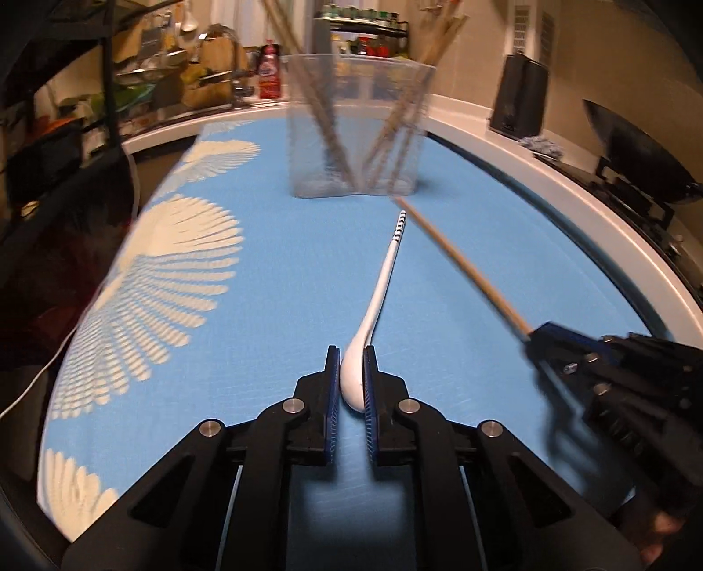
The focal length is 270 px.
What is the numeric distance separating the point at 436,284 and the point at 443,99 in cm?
92.7

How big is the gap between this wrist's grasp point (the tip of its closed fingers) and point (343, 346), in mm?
16

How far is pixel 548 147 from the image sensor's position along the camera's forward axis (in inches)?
18.34

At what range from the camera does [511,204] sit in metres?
0.314

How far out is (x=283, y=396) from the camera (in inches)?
4.82

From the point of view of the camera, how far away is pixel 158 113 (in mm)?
803

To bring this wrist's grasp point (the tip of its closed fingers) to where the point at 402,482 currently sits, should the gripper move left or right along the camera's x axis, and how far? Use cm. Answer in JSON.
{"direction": "right", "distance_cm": 2.2}

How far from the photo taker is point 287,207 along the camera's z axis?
0.852ft

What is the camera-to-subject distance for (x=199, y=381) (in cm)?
12.2

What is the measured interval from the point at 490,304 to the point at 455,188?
0.213 meters

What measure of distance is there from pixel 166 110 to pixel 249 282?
50.46 inches

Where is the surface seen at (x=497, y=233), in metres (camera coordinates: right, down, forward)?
(0.150, -0.054, 0.248)

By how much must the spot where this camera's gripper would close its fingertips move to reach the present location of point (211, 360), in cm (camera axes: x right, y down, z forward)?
(-7.9, 0.7, 0.2)

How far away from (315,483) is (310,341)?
7.8 centimetres

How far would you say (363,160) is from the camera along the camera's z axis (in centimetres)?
26.5

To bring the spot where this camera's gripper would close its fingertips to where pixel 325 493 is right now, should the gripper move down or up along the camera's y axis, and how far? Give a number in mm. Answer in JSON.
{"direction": "down", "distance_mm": 52}

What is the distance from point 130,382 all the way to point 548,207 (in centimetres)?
49.0

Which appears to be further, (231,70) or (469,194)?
(231,70)

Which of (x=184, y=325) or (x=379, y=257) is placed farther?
(x=379, y=257)

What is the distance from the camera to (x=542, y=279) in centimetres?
20.0

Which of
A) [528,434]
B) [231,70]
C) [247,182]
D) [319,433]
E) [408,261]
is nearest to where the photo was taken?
[319,433]

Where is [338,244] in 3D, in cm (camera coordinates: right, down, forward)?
(-1.1, -3.3, 21.6)

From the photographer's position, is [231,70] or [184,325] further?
[231,70]

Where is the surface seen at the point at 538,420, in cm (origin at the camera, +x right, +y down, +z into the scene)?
(10.4, 7.5, 11.0)

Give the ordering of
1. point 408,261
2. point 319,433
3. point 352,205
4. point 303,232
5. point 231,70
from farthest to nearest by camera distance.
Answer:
point 231,70 > point 352,205 > point 303,232 > point 408,261 > point 319,433

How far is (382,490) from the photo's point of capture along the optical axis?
0.295ft

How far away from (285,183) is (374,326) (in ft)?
0.754
